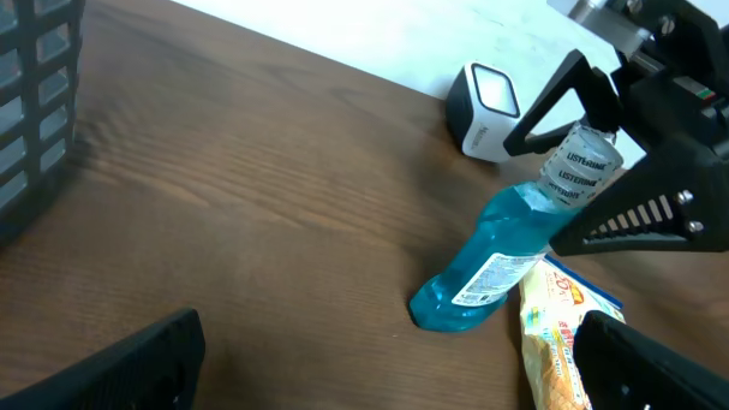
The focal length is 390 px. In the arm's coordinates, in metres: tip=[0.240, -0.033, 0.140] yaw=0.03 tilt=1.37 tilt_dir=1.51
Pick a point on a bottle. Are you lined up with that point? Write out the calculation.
Bottle: at (505, 256)
Spot straight below the gripper: below the image
Gap right in the image ≈ 0.100 m
Gap up in the image ≈ 0.106 m
Image right, in the arm's axes = (cos(yaw), sin(yaw)) = (cos(0.03), sin(0.03)) = (1.000, 0.030)
Image up, in the arm's axes = (-sin(yaw), cos(yaw)) = (-0.030, 1.000)
Move = gap right × image right + gap up × image up = 0.100 × (1.000, 0.030) + 0.106 × (-0.030, 1.000) = (0.097, 0.109) m
Target = tip + move = (0.240, -0.033) + (0.097, 0.109) = (0.337, 0.076) m
Distance to move = √(0.097² + 0.109²) = 0.146 m
Lined up (within 0.02 m)? 0.146 ≥ 0.02, so no
